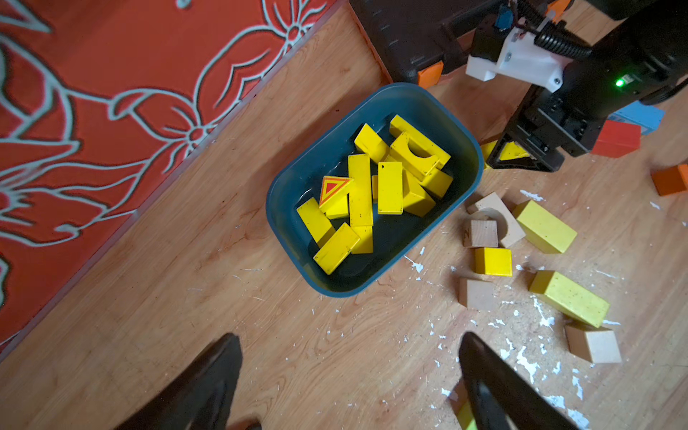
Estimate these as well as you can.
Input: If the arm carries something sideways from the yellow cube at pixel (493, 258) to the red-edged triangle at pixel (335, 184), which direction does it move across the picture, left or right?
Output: left
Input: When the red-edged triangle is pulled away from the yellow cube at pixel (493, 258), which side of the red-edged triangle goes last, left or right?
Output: right
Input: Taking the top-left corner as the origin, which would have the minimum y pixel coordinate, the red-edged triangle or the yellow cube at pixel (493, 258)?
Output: the red-edged triangle
